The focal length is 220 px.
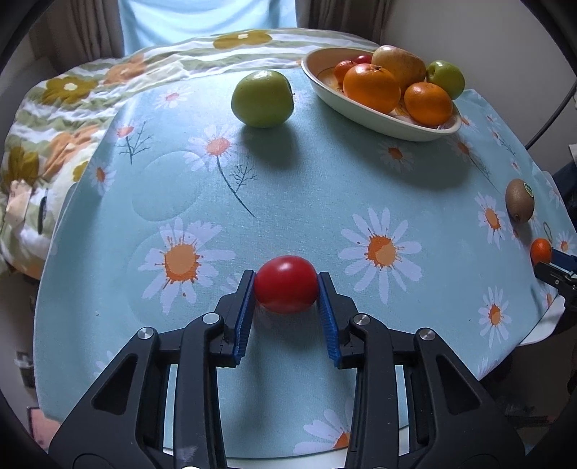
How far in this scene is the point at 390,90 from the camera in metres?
0.17

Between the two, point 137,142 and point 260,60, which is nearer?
point 137,142

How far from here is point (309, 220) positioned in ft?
0.49

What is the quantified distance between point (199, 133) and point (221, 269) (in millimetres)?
132

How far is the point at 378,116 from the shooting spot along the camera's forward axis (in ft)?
0.52

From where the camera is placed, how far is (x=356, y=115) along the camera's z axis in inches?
6.92

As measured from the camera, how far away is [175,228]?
0.465 ft

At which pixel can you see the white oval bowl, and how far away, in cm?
[374, 121], 16.9 cm

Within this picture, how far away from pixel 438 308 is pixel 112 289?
0.23m

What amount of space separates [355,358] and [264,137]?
0.580 feet

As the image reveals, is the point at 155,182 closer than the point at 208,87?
Yes

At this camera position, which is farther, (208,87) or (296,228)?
(208,87)

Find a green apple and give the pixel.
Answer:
(263, 98)

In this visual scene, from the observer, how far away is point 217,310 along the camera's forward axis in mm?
86

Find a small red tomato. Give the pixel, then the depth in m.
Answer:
(286, 283), 0.102 m

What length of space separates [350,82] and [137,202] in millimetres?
217

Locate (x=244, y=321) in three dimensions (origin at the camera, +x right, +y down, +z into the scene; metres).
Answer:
(-0.018, 0.041, 0.083)

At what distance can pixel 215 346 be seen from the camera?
69 millimetres

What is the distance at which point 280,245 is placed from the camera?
140mm

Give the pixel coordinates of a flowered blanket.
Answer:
(65, 119)

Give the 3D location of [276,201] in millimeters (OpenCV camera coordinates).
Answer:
(-8, -13, 155)
